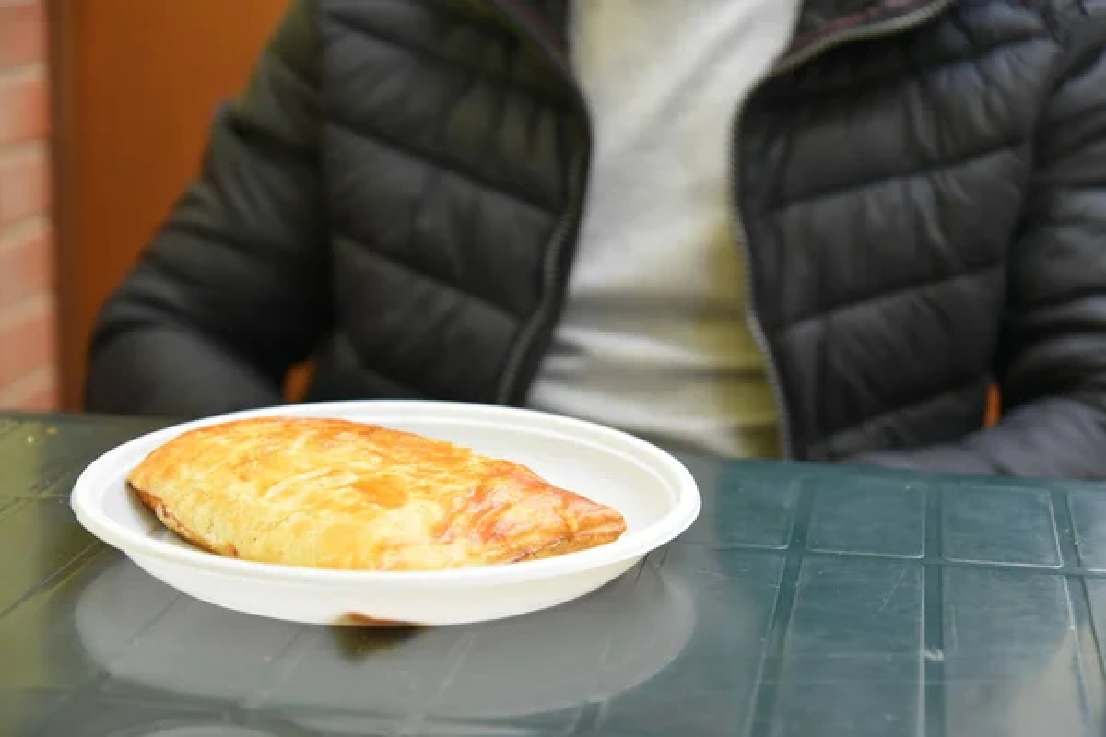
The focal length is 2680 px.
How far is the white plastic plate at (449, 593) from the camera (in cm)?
100.6
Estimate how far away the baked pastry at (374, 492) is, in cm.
104.7
